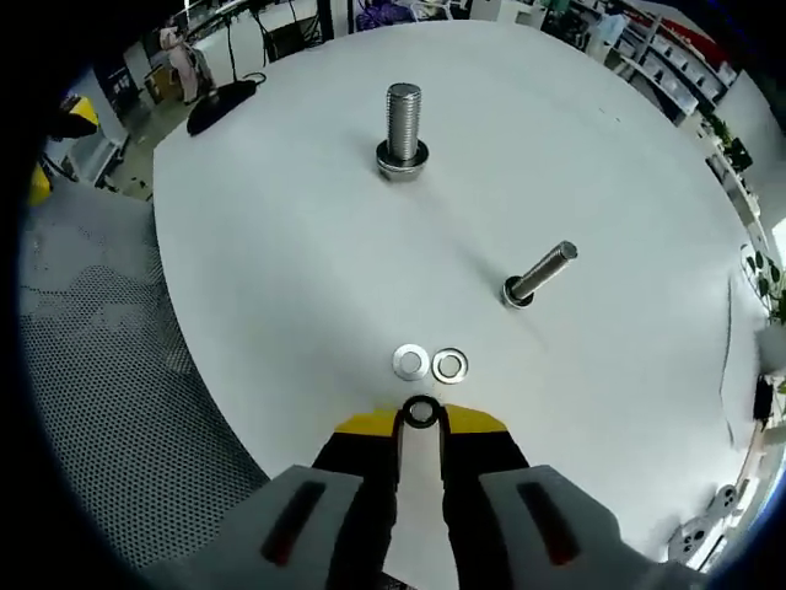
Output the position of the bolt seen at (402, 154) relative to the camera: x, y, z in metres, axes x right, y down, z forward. [-0.006, -0.088, 0.147]
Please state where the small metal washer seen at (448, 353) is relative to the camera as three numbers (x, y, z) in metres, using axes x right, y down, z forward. [0.020, 0.031, 0.132]
